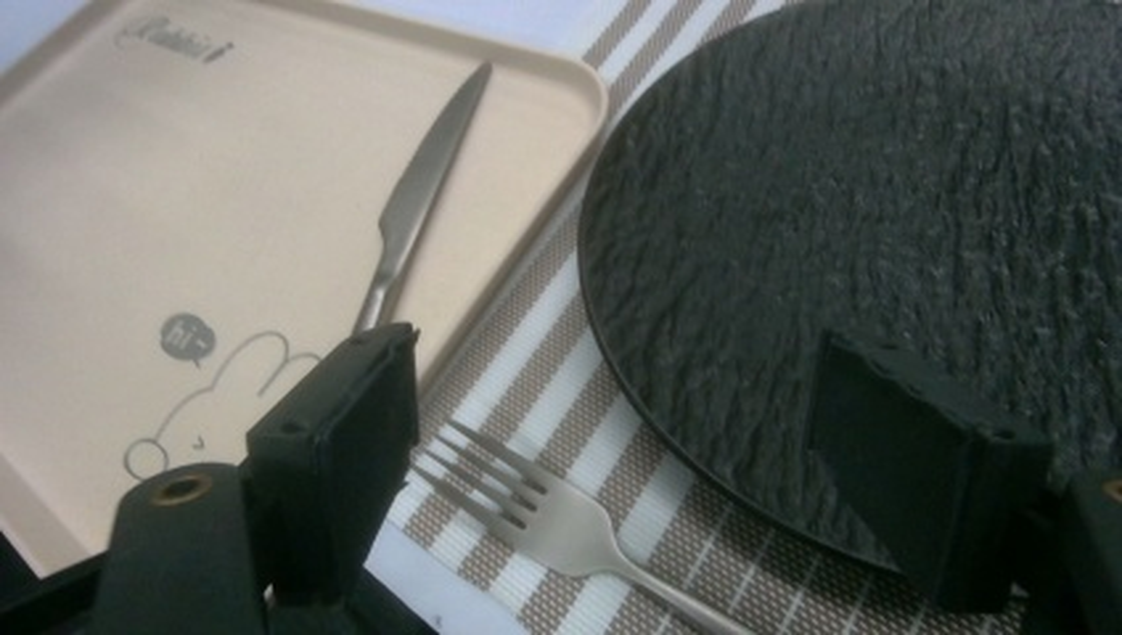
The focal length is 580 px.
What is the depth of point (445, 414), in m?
0.195
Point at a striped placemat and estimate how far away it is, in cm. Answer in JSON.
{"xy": [527, 387], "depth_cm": 19.4}
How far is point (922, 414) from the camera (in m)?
0.071
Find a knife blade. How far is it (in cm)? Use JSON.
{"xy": [414, 191], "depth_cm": 24.0}
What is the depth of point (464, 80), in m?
0.270
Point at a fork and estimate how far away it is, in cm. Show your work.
Pixel: (551, 522)
Endpoints: (567, 575), (604, 511)
Size in pixels = √((604 - 567)² + (575 - 511)²) = 74 px
Physical size ≈ 2.1 cm
Depth = focal length × physical size / size in pixels = 580 × 2.1 / 74 = 16.5 cm
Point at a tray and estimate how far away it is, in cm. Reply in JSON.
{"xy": [215, 123], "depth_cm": 29.8}
